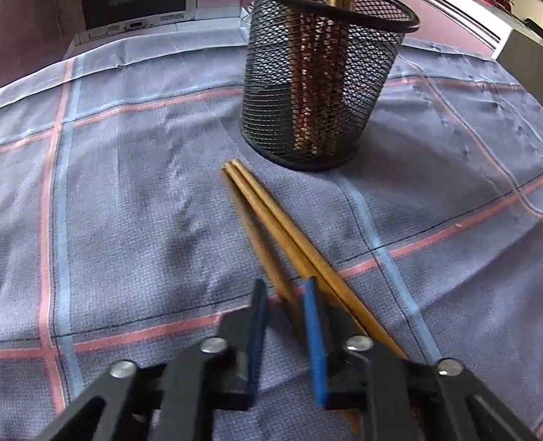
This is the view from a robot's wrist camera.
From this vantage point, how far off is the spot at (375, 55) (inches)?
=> around 4.5 in
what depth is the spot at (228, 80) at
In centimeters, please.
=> around 21.3 cm
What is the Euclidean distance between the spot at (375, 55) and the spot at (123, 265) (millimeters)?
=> around 154 mm
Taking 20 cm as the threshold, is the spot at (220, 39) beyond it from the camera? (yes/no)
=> yes
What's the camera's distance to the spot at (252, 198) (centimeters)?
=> around 15.4 cm
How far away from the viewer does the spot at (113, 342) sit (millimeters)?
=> around 110 mm
